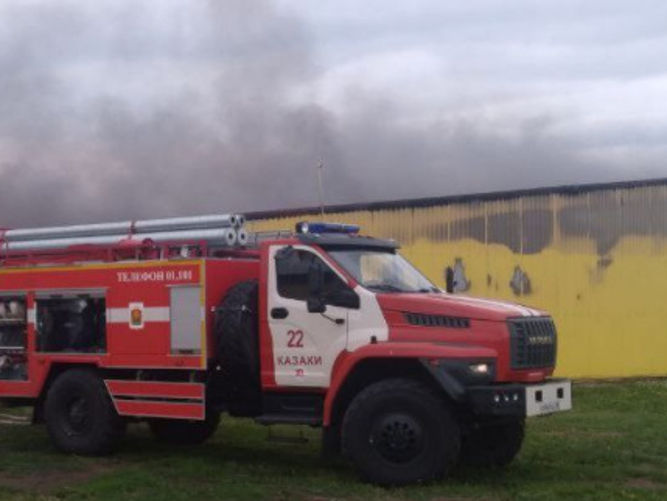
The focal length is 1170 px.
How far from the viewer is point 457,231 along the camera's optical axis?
24.4 metres

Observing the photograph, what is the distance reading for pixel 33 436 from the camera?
50.0ft

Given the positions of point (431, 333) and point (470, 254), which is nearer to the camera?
point (431, 333)

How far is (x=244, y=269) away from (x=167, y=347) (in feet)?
4.08

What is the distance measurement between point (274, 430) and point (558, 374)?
10748 mm

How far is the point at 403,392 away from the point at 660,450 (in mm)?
3874

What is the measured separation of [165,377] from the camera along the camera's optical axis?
13161 mm

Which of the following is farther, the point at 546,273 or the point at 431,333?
the point at 546,273

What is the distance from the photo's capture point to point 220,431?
633 inches

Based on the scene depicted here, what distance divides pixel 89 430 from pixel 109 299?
5.21 ft

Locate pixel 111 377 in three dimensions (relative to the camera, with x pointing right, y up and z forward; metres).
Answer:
(-2.60, -1.49, 13.53)

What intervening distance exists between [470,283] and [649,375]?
157 inches

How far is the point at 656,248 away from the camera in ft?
81.9

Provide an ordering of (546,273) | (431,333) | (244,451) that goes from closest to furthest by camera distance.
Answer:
(431,333) < (244,451) < (546,273)

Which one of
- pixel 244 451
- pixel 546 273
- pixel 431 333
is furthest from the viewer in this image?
pixel 546 273

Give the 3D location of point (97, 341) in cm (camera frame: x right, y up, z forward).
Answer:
(-278, -107, 1357)

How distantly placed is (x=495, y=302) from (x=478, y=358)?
3.37 ft

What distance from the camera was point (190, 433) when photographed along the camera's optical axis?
14726 mm

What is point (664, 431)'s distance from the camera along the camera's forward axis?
1557cm

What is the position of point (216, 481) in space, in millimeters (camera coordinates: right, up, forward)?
(-1172, -2332, 11729)

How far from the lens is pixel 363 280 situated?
1226 cm

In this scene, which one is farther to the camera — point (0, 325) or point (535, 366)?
point (0, 325)

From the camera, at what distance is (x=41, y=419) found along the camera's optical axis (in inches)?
559
